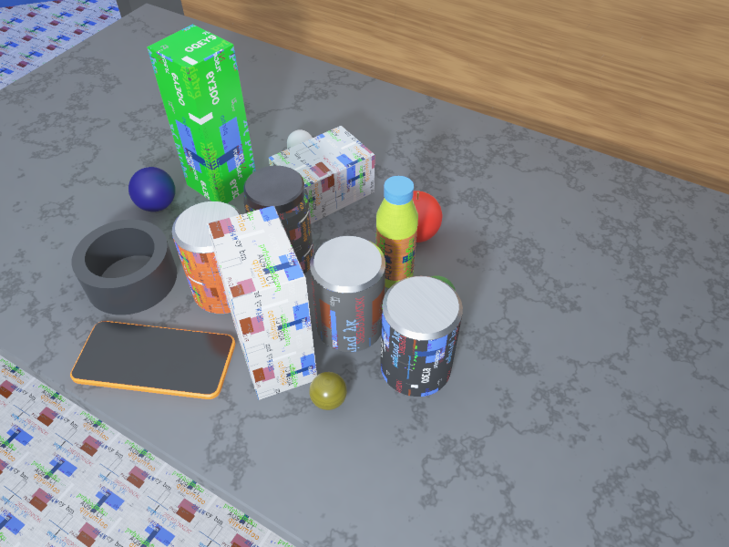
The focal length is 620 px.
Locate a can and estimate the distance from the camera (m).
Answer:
(419,335), 0.552 m

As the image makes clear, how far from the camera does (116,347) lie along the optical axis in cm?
66.4

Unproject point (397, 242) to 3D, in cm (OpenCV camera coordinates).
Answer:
(3.5, -3.3, 66.4)

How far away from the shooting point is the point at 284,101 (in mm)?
966

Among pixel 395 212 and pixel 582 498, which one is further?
pixel 395 212

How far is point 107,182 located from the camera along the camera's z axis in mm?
846

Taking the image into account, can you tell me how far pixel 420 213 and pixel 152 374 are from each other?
13.54 inches

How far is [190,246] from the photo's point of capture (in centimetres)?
62.1

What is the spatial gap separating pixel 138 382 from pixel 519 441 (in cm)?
38.6

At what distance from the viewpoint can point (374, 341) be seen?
0.670 metres

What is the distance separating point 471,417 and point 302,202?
0.281m

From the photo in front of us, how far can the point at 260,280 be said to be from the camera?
0.518 m

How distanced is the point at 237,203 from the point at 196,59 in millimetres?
204

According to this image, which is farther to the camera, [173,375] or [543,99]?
[543,99]

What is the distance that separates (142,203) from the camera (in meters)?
0.776

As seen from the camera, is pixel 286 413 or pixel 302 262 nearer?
pixel 286 413

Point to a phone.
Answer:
(154, 359)

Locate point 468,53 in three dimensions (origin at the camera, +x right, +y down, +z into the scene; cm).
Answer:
(16.7, -35.2, 99.9)

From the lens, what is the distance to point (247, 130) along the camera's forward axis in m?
0.779

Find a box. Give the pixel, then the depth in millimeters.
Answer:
[266,299], 522 millimeters
